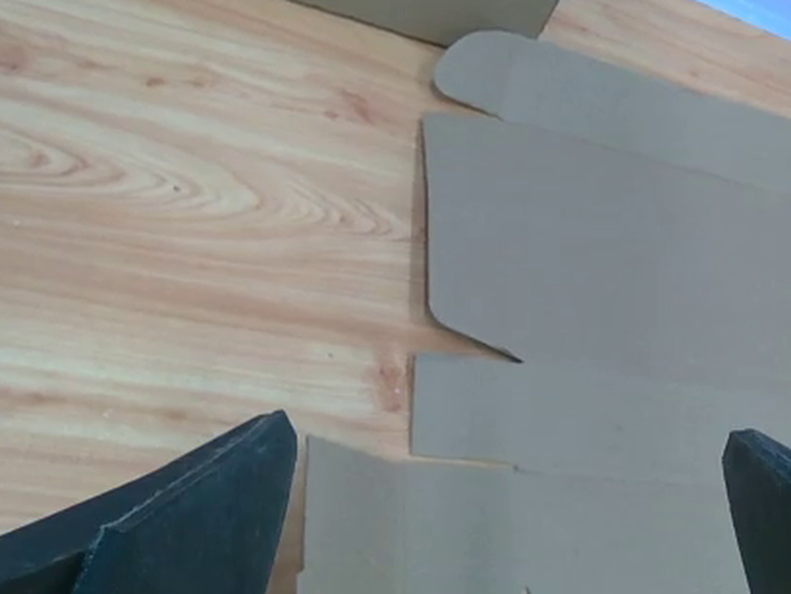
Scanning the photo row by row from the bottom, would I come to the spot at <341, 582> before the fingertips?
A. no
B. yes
B. yes
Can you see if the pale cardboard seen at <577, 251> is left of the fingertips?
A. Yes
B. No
B. No
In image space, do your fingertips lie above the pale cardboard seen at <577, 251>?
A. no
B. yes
A. no
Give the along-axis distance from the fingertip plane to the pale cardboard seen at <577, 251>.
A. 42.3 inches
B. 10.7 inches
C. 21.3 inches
B. 10.7 inches
